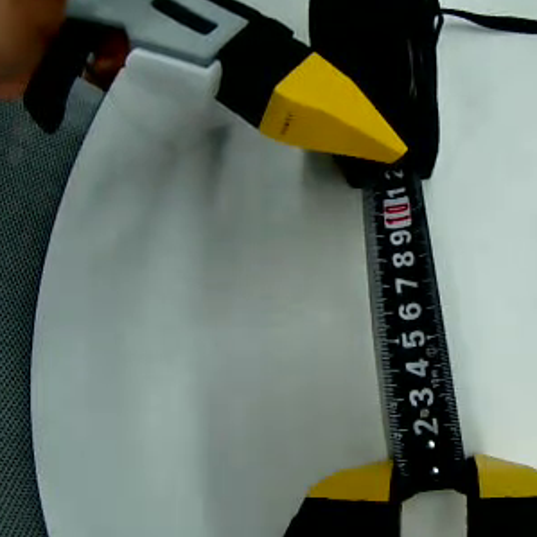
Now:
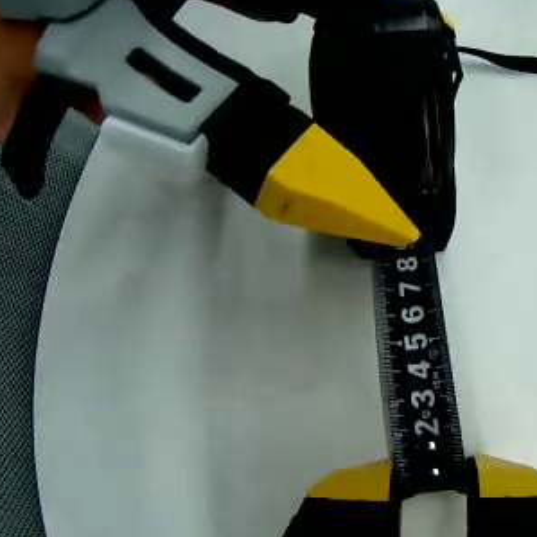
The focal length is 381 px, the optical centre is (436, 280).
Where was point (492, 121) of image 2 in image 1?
[474, 75]
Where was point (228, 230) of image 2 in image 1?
[224, 178]
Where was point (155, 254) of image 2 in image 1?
[154, 205]
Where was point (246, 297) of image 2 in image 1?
[239, 235]
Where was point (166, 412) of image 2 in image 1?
[158, 351]
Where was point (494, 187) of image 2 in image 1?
[475, 131]
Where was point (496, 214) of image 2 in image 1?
[476, 154]
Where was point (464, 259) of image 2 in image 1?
[445, 193]
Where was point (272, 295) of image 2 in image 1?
[263, 232]
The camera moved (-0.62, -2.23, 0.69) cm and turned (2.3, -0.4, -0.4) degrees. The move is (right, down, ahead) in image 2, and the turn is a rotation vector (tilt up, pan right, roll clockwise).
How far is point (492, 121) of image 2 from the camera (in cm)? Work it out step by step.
Same point in image 1: (474, 75)
Lens distortion: too large to triangulate
Estimated depth: about 18.3 cm
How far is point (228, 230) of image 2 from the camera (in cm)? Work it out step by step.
Same point in image 1: (224, 178)
Lens distortion: too large to triangulate
Estimated depth: about 16.5 cm
